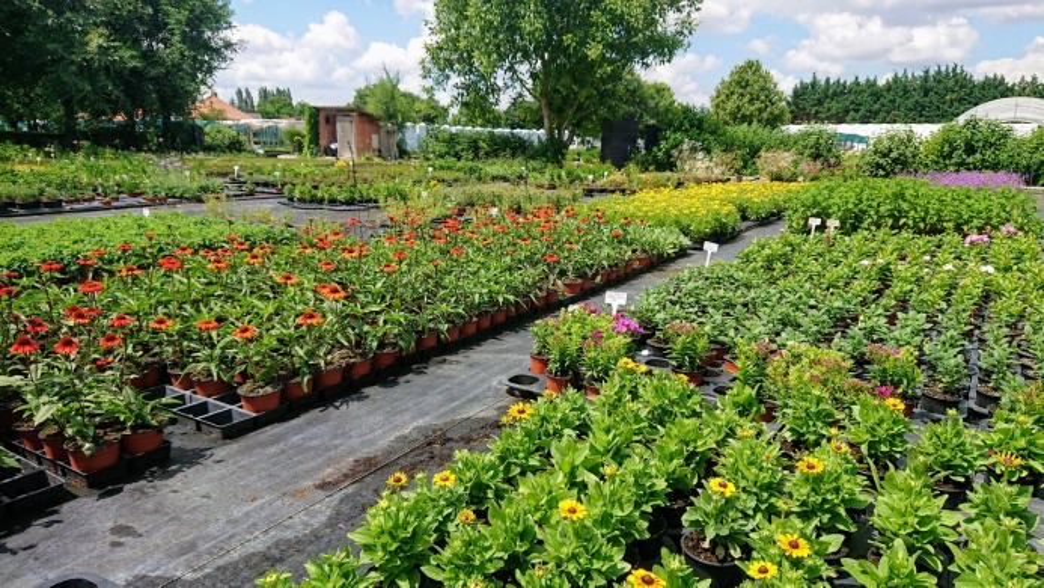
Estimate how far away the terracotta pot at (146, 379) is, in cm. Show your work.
Opposite edges: (131, 384), (163, 370)
Actual size ≈ 26.8 cm
Size in the image = sqrt((163 - 131)^2 + (384 - 370)^2) = 35 px
Focal length ≈ 660 px
Distance = focal length * actual size / size in the image = 660 * 26.8 / 35 = 505.4 cm
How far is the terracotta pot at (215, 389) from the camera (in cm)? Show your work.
Opposite edges: (194, 388), (233, 388)
Actual size ≈ 28.1 cm
Size in the image = 233 - 194 = 39 px
Distance = focal length * actual size / size in the image = 660 * 28.1 / 39 = 475.5 cm
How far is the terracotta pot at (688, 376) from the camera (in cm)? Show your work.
Opposite edges: (671, 371), (704, 374)
Actual size ≈ 26.4 cm
Size in the image = sqrt((704 - 671)^2 + (374 - 371)^2) = 33 px
Distance = focal length * actual size / size in the image = 660 * 26.4 / 33 = 528.0 cm
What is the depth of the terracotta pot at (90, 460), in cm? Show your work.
Opposite edges: (69, 462), (119, 455)
Actual size ≈ 28.8 cm
Size in the image = sqrt((119 - 69)^2 + (462 - 455)^2) = 50 px
Distance = focal length * actual size / size in the image = 660 * 28.8 / 50 = 380.2 cm
